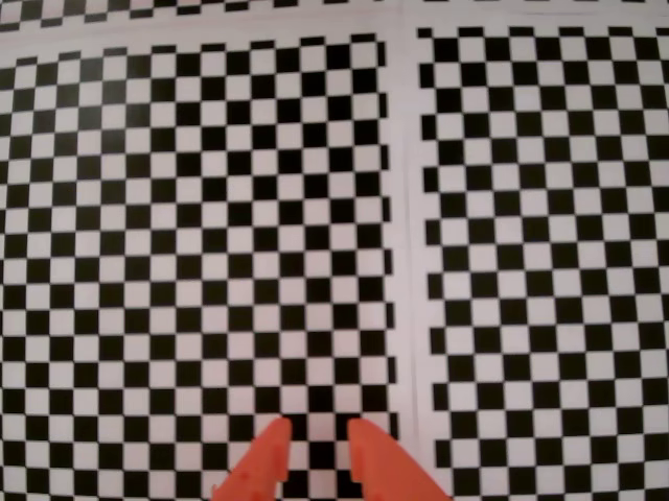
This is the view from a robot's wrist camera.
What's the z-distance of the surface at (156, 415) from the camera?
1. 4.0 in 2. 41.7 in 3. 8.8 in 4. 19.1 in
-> 1.
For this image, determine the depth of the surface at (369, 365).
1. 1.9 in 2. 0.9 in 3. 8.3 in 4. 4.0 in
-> 4.
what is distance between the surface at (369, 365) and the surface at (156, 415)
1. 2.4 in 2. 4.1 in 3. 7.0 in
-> 1.
